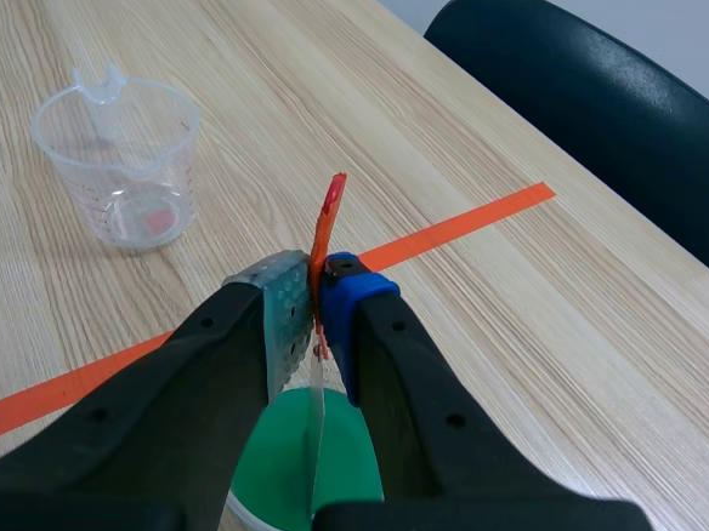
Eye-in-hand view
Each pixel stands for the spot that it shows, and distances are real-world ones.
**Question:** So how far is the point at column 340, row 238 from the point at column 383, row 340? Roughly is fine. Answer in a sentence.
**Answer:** distance from the point at column 340, row 238 to the point at column 383, row 340 is roughly 11 inches

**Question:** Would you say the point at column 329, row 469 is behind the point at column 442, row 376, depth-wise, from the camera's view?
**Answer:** Yes

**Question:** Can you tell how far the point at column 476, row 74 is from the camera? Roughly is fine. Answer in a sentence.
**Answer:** The z-distance from the camera to the point at column 476, row 74 is 22 inches.

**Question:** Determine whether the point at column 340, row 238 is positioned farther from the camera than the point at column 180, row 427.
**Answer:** Yes

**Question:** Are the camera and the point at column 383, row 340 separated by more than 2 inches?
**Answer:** Yes

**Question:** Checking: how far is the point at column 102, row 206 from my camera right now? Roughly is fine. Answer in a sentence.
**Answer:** The point at column 102, row 206 has a depth from the camera of 11 inches.

